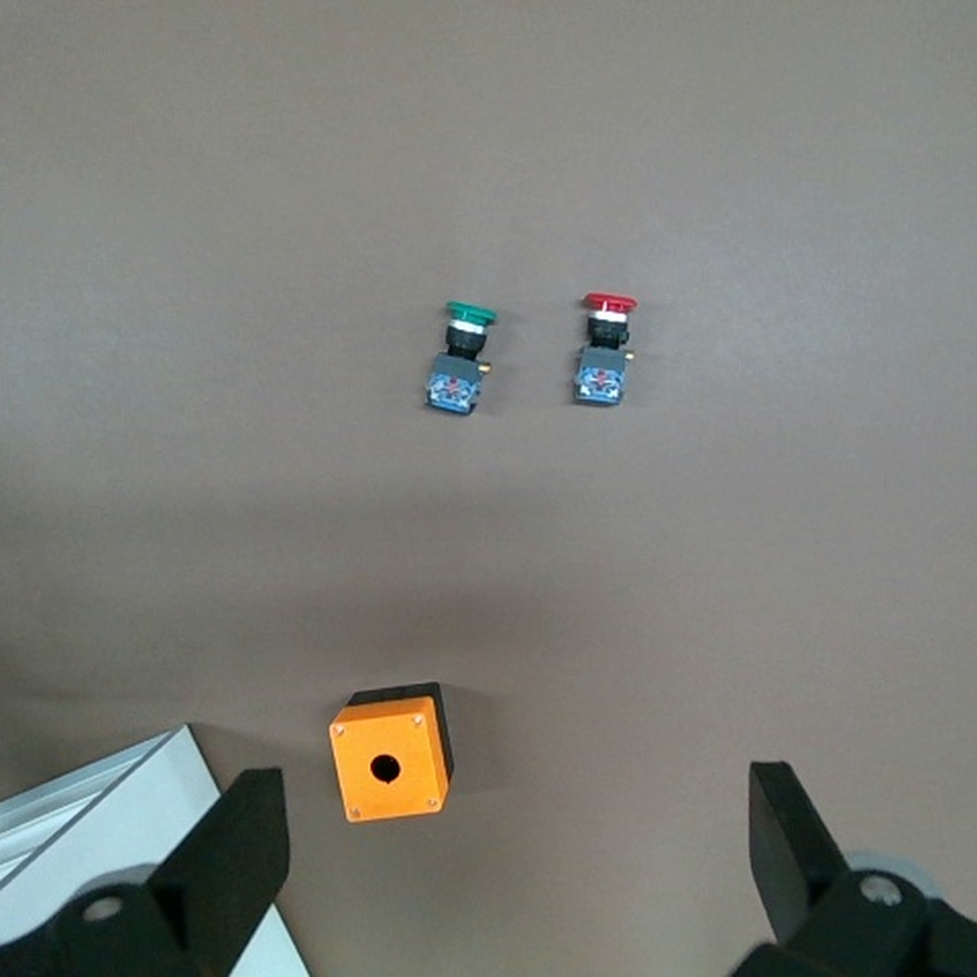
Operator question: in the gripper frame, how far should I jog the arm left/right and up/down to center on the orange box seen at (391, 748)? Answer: 11.7 centimeters to the left, 17.5 centimeters down
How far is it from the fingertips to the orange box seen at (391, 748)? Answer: 44.9 centimeters
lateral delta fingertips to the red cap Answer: 4.3 centimeters to the right
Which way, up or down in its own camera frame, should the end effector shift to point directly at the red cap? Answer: Up
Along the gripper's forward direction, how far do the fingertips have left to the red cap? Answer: 42.2 centimeters
